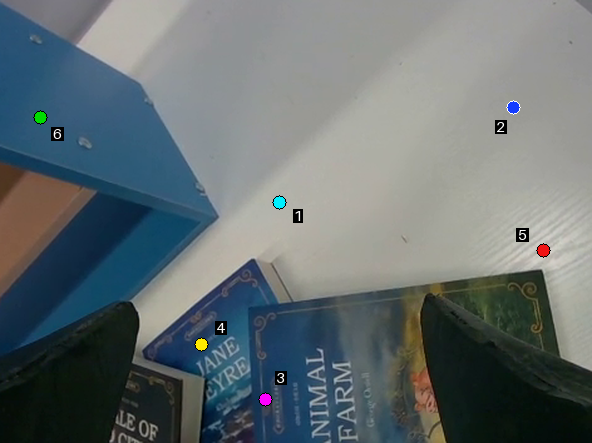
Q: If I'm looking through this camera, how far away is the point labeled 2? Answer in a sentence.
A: The camera sees the point labeled 2 at a depth of 344 millimeters.
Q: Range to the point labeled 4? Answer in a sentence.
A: The distance from the camera to the point labeled 4 comes out to 396 millimeters.
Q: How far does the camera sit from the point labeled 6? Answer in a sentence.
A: The camera is separated from the point labeled 6 by 330 millimeters.
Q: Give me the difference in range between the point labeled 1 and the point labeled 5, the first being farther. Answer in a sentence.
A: From the camera, the point labeled 1 is more distant than the point labeled 5 by 110 millimeters.
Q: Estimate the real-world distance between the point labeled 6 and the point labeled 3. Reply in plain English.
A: Straight-line distance, the point labeled 6 to the point labeled 3: 244 millimeters.
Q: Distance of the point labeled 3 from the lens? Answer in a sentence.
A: The z-distance from the camera to the point labeled 3 is 338 millimeters.
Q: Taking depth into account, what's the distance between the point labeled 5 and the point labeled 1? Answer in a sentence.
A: The point labeled 1 lies at a distance from the point labeled 5 of about 207 millimeters.
